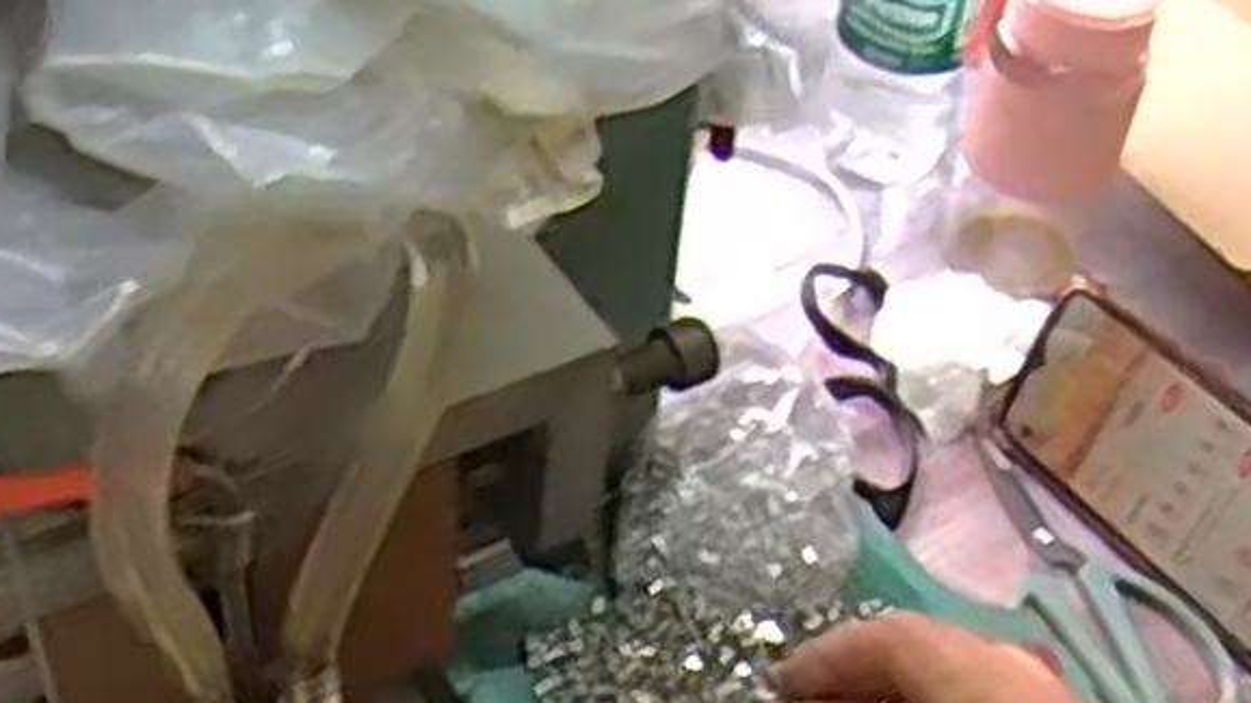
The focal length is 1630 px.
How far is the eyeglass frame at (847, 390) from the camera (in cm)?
66.5
